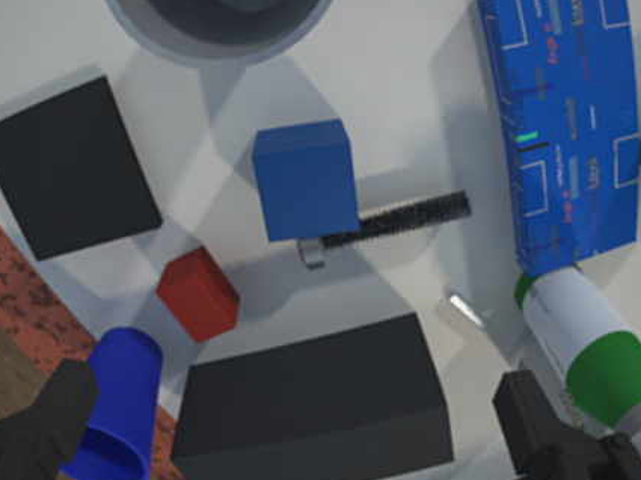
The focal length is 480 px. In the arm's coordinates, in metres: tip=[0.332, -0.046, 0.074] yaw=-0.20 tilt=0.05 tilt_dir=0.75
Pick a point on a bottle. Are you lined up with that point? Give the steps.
Bottle: at (594, 353)
Where the gripper would land: (293, 200)
Offset right in the picture ≈ 0.154 m
Offset up in the picture ≈ -0.061 m
Picture right, in the arm's axes = (cos(yaw), sin(yaw)) = (cos(-0.20), sin(-0.20)) = (0.980, -0.199)
Picture up, in the arm's axes = (-sin(yaw), cos(yaw)) = (0.199, 0.980)
Move = offset right · picture right + offset up · picture up = 0.154 · (0.980, -0.199) + (-0.061) · (0.199, 0.980) = (0.139, -0.090) m
New position = tip + move = (0.332, -0.046) + (0.139, -0.090) = (0.471, -0.136) m
Distance to move = √(0.139² + (-0.090)²) = 0.166 m
Lined up (within 0.02 m)? 0.166 ≥ 0.02, so no
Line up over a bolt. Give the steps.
Bolt: at (386, 224)
Where the gripper would land: (293, 200)
Offset right in the picture ≈ 0.050 m
Offset up in the picture ≈ -0.024 m
Picture right, in the arm's axes = (cos(yaw), sin(yaw)) = (cos(-0.20), sin(-0.20)) = (0.980, -0.199)
Picture up, in the arm's axes = (-sin(yaw), cos(yaw)) = (0.199, 0.980)
Move = offset right · picture right + offset up · picture up = 0.050 · (0.980, -0.199) + (-0.024) · (0.199, 0.980) = (0.044, -0.033) m
New position = tip + move = (0.332, -0.046) + (0.044, -0.033) = (0.376, -0.079) m
Distance to move = √(0.044² + (-0.033)²) = 0.055 m
Lined up to begin with (within 0.02 m)? 0.055 ≥ 0.02, so no
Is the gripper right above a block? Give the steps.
Block: at (305, 180)
Where the gripper would land: (293, 200)
Offset right in the picture ≈ 0.005 m
Offset up in the picture ≈ 0.010 m
Picture right, in the arm's axes = (cos(yaw), sin(yaw)) = (cos(-0.20), sin(-0.20)) = (0.980, -0.199)
Picture up, in the arm's axes = (-sin(yaw), cos(yaw)) = (0.199, 0.980)
Move = offset right · picture right + offset up · picture up = 0.005 · (0.980, -0.199) + 0.010 · (0.199, 0.980) = (0.007, 0.009) m
New position = tip + move = (0.332, -0.046) + (0.007, 0.009) = (0.339, -0.037) m
Distance to move = √(0.007² + 0.009²) = 0.011 m
Lined up (within 0.02 m)? 0.011 < 0.02, so yes
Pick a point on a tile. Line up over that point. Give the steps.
Tile: at (70, 172)
Where the gripper would land: (293, 200)
Offset right in the picture ≈ -0.124 m
Offset up in the picture ≈ 0.001 m
Picture right, in the arm's axes = (cos(yaw), sin(yaw)) = (cos(-0.20), sin(-0.20)) = (0.980, -0.199)
Picture up, in the arm's axes = (-sin(yaw), cos(yaw)) = (0.199, 0.980)
Move = offset right · picture right + offset up · picture up = -0.124 · (0.980, -0.199) + 0.001 · (0.199, 0.980) = (-0.121, 0.026) m
New position = tip + move = (0.332, -0.046) + (-0.121, 0.026) = (0.211, -0.020) m
Distance to move = √((-0.121)² + 0.026²) = 0.124 m
Lined up to begin with (within 0.02 m)? 0.124 ≥ 0.02, so no
